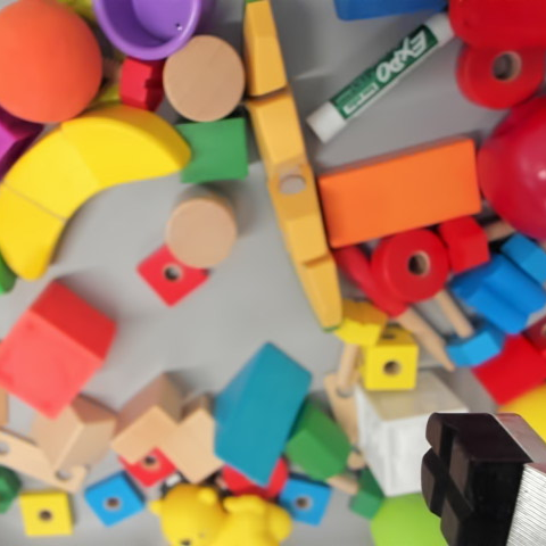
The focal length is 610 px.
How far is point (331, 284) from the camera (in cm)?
34.6
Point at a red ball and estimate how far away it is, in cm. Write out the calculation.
Location: (528, 158)
Opposite edges: (527, 102), (527, 234)
Size in pixels = 234 - 102 = 132 px
Actual size ≈ 6.8 cm
Depth = focal length · actual size / size in pixels = 610 · 6.8 / 132 = 31.4 cm
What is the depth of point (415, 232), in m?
0.36
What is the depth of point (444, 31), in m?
0.33
